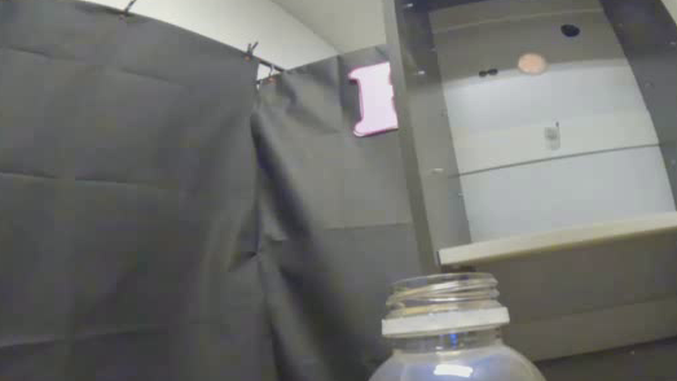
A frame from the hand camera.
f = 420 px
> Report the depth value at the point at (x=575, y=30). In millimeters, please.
492 mm
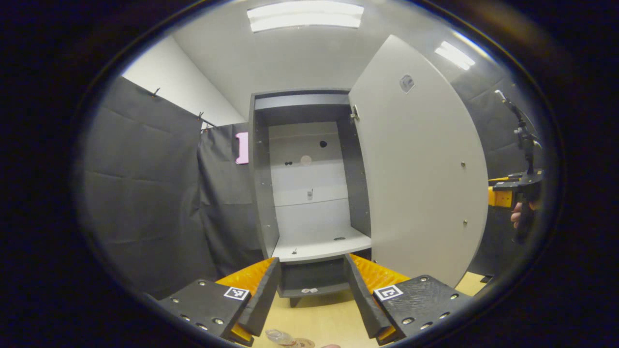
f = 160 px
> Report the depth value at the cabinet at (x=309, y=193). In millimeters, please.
630 mm
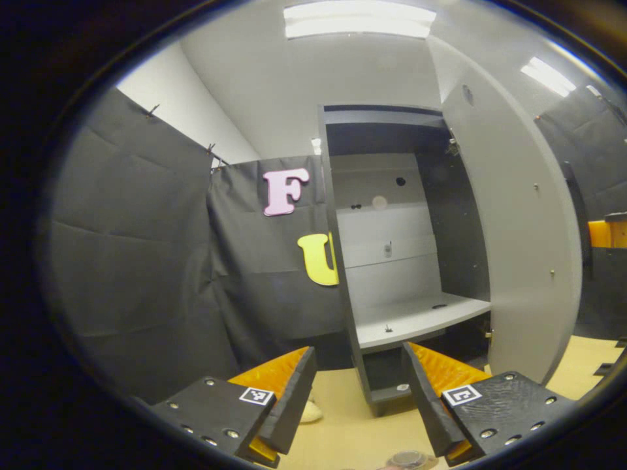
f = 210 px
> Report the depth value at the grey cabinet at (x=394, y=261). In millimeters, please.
583 mm
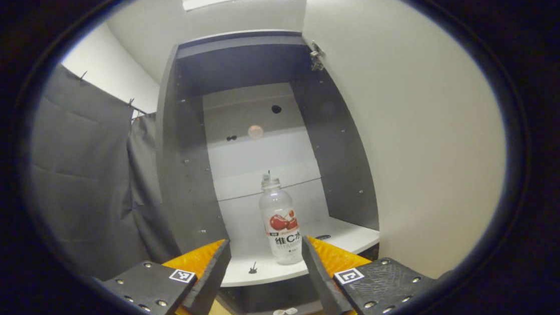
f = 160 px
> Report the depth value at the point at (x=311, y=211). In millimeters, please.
543 mm
